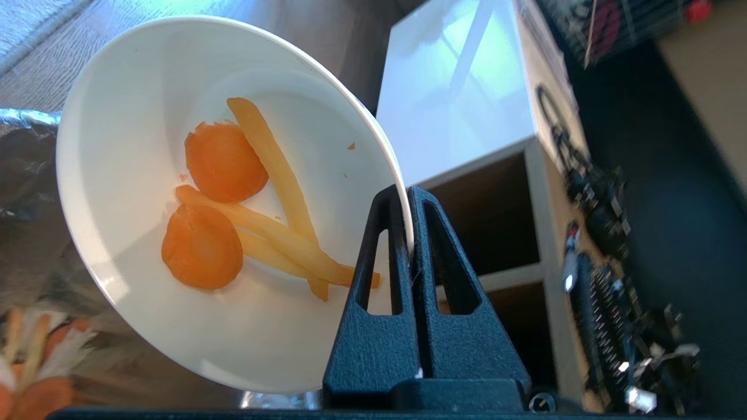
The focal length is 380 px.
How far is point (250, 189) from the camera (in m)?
0.15
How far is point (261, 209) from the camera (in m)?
0.15
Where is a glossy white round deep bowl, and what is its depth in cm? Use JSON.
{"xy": [247, 333], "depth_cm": 14.9}
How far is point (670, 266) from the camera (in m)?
0.70
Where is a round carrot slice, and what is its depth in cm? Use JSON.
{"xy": [224, 165], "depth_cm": 14.2}
